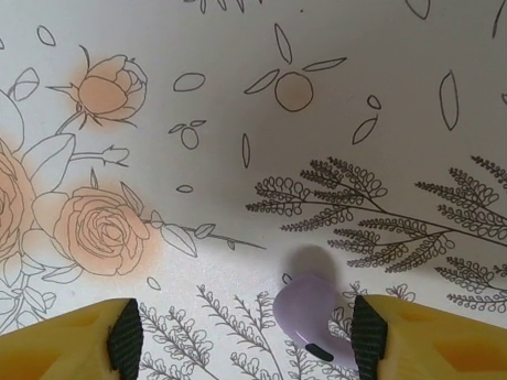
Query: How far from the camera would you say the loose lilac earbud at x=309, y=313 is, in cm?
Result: Around 10.6 cm.
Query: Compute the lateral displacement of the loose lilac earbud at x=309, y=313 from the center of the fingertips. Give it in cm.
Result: Right 1.5 cm.
